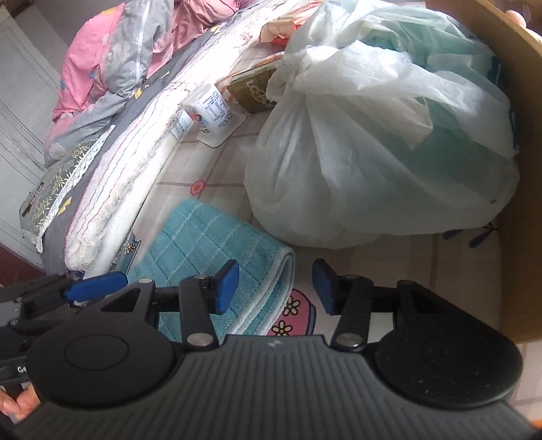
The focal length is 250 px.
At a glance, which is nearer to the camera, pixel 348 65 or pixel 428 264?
pixel 348 65

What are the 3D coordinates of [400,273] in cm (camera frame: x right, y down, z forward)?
(8.1, 4.2, 14.5)

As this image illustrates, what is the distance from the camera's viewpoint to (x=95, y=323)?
5.2 cm

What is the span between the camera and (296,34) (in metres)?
0.159

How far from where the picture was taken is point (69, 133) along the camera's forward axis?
0.741 metres

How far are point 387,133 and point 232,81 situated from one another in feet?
0.775

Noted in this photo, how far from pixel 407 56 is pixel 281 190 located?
107 mm

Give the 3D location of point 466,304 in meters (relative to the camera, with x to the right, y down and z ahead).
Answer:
(0.118, 0.059, 0.114)

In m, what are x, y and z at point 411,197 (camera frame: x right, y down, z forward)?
(0.063, -0.005, 0.104)

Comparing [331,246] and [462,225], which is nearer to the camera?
[462,225]

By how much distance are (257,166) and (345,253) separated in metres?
0.083

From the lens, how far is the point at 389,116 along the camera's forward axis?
0.097m

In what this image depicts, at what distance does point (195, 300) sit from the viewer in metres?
0.078

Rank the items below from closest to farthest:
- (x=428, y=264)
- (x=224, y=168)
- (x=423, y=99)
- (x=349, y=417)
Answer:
(x=349, y=417) < (x=423, y=99) < (x=428, y=264) < (x=224, y=168)

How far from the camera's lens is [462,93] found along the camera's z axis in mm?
76

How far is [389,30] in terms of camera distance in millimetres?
107

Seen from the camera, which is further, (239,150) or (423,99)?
(239,150)

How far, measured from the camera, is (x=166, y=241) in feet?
0.783

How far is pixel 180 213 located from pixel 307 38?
7.91 inches

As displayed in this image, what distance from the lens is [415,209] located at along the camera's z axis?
10.5cm

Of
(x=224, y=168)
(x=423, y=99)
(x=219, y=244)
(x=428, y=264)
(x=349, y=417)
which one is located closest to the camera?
(x=349, y=417)

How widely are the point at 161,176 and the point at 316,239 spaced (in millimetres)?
262

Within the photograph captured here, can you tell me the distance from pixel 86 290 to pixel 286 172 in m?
0.197
